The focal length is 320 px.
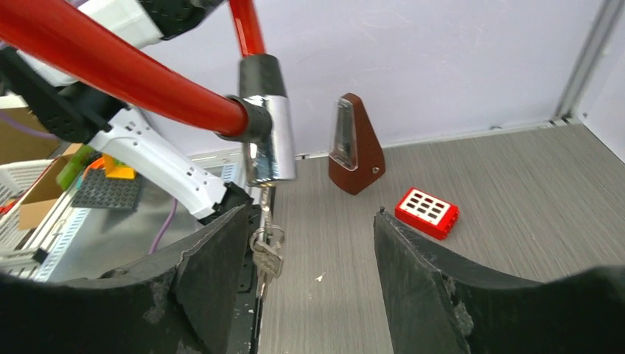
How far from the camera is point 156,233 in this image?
70.8cm

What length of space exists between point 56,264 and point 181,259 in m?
0.83

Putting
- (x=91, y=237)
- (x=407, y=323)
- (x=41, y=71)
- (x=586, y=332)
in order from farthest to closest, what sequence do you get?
(x=91, y=237), (x=41, y=71), (x=407, y=323), (x=586, y=332)

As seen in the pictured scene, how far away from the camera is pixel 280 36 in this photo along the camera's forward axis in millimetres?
658

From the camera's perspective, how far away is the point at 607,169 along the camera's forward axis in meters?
0.62

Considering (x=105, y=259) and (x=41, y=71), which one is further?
(x=105, y=259)

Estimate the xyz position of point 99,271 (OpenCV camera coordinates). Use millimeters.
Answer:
(-452, 195, 663)

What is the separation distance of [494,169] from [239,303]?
22.60 inches

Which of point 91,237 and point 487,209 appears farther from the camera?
point 91,237

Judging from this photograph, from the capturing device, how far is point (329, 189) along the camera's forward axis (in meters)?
0.71

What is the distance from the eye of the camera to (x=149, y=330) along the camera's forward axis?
6.3 centimetres

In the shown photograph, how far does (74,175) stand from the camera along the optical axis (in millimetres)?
908

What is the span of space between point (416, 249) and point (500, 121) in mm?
857

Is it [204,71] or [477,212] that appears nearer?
[477,212]

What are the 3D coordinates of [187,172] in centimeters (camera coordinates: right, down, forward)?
(-19.7, -0.8, 49.5)

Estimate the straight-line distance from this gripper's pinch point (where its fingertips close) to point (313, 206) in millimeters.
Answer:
539

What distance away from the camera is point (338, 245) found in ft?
1.99

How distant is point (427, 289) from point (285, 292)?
51.7 centimetres

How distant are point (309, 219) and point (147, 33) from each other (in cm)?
45.0

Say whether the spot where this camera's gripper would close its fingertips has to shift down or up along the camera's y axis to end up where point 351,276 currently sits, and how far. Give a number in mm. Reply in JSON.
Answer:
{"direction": "down", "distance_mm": 156}

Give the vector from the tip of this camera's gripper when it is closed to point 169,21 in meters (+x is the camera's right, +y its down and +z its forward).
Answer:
(-0.129, -0.160, 0.139)

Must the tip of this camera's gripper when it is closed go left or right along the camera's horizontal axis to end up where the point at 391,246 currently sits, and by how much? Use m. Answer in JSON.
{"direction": "right", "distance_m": 0.030}

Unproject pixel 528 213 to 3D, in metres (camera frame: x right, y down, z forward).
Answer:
(0.394, 0.065, 0.583)

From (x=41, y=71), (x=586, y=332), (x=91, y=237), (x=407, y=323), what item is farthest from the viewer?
(x=91, y=237)

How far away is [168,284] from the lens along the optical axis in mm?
71

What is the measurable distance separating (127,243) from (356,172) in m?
0.53

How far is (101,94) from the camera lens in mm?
423
